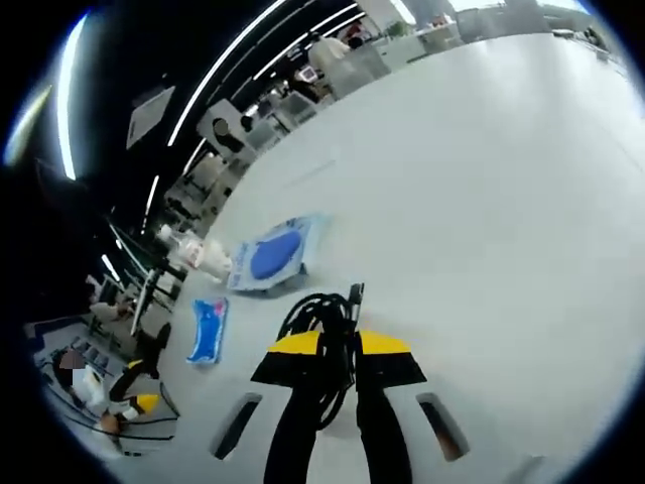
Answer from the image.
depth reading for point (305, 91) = 2254mm
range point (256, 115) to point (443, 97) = 3506mm
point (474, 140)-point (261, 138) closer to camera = point (474, 140)
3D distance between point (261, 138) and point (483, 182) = 3250mm
